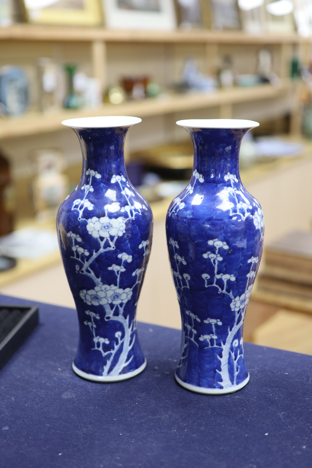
- Can you estimate how wide the blue and white porcelain vase at [214, 257] actually is in inches? A rough figure will do. Leave out the unit.
= 4
- Let's figure out how wide the blurred ceramic object on shelf at [49, 184] is. (Unit: inches) A rough figure will do. Leave out the unit.
= 3
- Roughly how long would you say the blurred ceramic object on shelf at [49, 184] is in inches? A rough figure will do. Leave out the unit.
= 6
- Give the true size of the blue and white porcelain vase at [214, 257] along its longest axis. (Unit: inches) A rough figure will do. Leave out the unit.
= 12
- Between the blurred ceramic object on shelf at [49, 184] and the vase foot ring at [212, 390], what's closest to the camera?
= vase foot ring
- How long is the vase foot ring at [212, 390] at its longest point in inches? A rough figure will do. Leave out the unit.
= 3
- Compute the norm of the vector from the blurred ceramic object on shelf at [49, 184] to the blue and white porcelain vase at [214, 257]. (Unit: inches) A rough figure will do. Leave out the unit.
= 40
